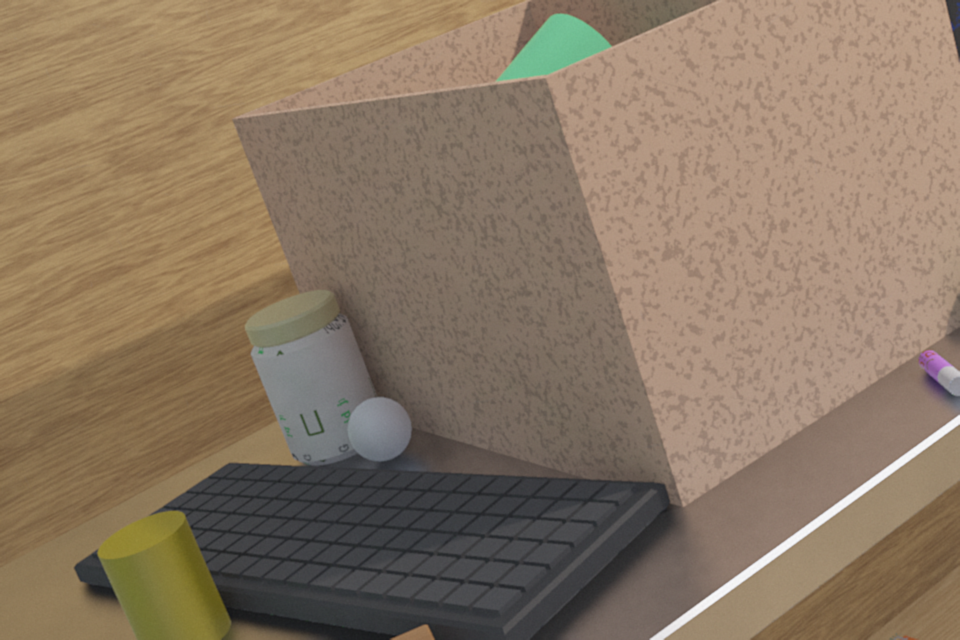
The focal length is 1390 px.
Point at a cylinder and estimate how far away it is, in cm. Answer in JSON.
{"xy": [164, 580], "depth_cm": 69.2}
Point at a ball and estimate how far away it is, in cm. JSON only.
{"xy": [379, 429], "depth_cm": 85.3}
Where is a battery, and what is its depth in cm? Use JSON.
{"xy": [940, 371], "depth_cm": 70.7}
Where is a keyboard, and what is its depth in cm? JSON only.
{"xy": [406, 544], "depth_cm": 70.5}
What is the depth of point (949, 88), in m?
0.758
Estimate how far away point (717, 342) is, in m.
0.685
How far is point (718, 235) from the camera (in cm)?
68.0
